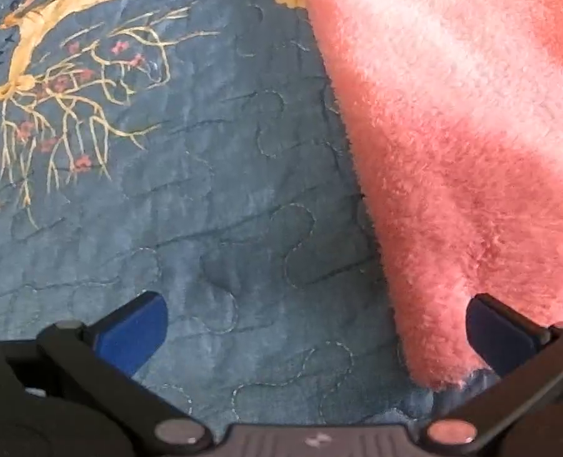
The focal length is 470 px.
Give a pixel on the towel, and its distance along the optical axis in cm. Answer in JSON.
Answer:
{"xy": [492, 100], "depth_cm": 19.1}

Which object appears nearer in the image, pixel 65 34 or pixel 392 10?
pixel 392 10

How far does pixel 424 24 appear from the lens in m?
0.205

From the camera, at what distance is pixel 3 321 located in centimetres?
21.3

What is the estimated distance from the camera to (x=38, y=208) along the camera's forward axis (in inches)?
8.89

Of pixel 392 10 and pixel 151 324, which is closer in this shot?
pixel 151 324

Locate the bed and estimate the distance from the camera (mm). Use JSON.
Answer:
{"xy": [148, 181], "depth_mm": 219}

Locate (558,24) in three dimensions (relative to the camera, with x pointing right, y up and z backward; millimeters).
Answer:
(149, 108, -201)

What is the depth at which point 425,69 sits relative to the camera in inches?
7.71

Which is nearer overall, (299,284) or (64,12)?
(299,284)

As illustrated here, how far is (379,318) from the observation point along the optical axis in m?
0.186

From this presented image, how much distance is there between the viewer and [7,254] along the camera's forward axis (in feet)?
0.728

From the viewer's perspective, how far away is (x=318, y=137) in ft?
0.701

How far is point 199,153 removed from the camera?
220 millimetres

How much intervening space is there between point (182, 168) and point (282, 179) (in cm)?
4.9

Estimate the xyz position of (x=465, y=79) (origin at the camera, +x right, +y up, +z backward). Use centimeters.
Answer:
(8.5, 6.8, -19.4)

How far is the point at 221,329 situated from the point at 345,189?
3.21 inches

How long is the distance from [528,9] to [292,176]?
0.524 feet

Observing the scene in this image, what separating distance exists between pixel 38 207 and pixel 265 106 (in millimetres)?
133
